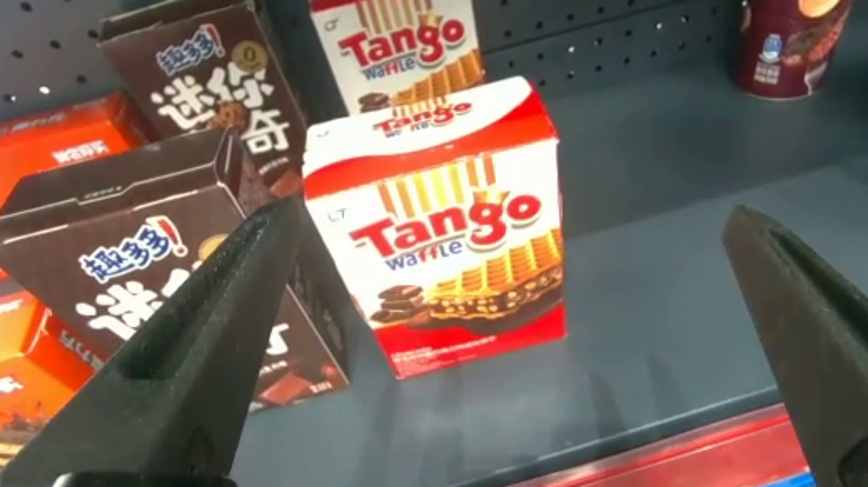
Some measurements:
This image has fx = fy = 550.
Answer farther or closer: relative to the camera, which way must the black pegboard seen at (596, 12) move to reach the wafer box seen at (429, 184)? closer
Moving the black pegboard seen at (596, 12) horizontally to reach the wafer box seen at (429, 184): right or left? left
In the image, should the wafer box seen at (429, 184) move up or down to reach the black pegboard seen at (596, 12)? up
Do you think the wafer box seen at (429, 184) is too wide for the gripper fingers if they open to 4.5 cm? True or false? True.
